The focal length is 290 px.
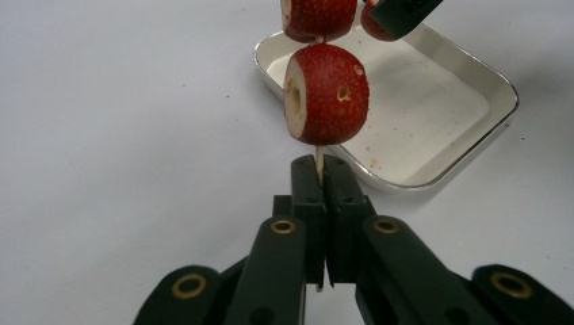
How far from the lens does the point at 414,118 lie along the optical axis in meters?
0.204

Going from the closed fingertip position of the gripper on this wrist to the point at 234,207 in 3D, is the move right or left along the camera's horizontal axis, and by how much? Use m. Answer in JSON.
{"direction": "left", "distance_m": 0.038}

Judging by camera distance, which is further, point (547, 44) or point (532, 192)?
point (547, 44)

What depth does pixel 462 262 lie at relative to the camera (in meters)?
0.152

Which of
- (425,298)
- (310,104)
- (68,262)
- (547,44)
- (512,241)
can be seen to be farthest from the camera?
(547,44)

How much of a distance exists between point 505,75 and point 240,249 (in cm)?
26.2

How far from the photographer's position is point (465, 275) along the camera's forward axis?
14.7 centimetres

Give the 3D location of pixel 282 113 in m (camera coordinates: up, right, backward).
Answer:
(0.033, -0.002, -0.198)

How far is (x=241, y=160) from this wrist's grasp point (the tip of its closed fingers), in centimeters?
7.2

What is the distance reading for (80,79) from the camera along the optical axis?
0.198 metres

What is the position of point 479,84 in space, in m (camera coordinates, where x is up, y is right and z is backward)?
(0.060, 0.150, -0.225)

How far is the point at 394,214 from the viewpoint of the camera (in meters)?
0.163

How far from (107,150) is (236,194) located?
0.262 feet

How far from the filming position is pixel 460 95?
0.223m

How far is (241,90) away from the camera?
20.6 centimetres

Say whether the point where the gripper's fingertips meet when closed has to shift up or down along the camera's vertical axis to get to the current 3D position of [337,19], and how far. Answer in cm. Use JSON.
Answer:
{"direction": "up", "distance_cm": 4.9}

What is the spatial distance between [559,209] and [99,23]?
34.9 centimetres

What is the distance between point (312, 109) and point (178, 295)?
0.167ft

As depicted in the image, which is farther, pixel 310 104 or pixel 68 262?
pixel 68 262

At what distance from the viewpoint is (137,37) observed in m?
0.228

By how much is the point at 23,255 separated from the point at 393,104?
0.745 ft

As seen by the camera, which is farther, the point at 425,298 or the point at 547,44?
the point at 547,44

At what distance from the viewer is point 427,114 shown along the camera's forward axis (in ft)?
0.681

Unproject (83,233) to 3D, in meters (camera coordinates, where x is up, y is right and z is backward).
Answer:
(-0.035, -0.099, -0.142)

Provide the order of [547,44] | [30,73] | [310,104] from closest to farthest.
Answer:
[310,104], [30,73], [547,44]

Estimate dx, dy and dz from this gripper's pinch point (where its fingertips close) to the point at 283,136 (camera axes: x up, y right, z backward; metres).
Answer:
(0.023, -0.012, -0.074)

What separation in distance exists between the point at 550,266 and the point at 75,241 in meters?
0.243
